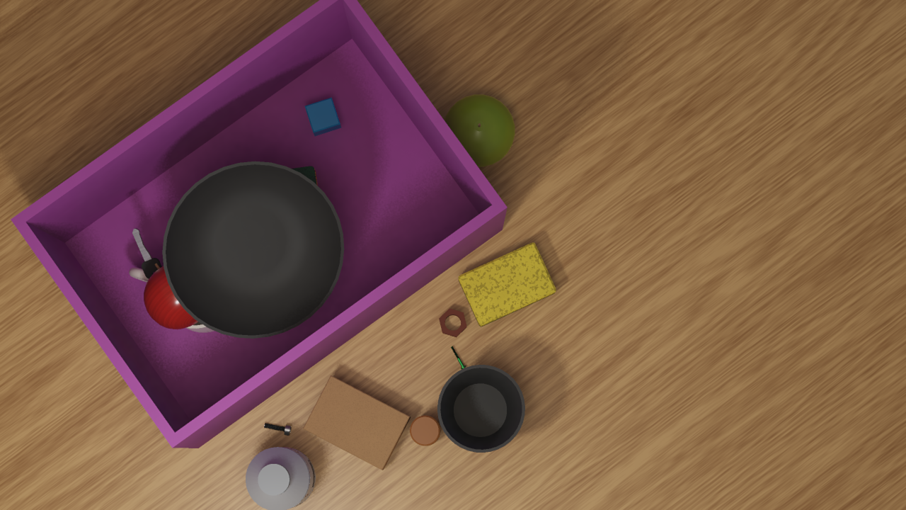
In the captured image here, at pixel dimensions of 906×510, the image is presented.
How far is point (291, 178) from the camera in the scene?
7.235 feet

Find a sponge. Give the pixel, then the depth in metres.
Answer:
(507, 284), 2.335 metres

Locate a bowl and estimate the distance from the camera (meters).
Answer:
[253, 249], 2.237 meters

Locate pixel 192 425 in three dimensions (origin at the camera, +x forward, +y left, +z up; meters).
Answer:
(2.132, 0.240, -0.157)

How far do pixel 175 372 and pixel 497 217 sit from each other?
40.0 cm

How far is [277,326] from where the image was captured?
7.319 ft

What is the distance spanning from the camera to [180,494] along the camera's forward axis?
2.345m

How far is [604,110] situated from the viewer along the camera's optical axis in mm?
2378

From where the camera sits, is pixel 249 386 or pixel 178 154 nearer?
pixel 249 386

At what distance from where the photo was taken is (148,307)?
7.330 ft

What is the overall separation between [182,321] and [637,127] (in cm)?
51.1

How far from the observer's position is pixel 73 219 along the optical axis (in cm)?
228.6

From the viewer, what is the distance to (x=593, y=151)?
2375 millimetres

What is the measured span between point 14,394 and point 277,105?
39.7cm

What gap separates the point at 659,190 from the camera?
93.35 inches

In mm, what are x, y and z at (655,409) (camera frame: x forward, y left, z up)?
(2352, -205, -156)

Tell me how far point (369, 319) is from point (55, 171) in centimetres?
36.7

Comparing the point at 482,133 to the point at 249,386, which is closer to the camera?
the point at 249,386
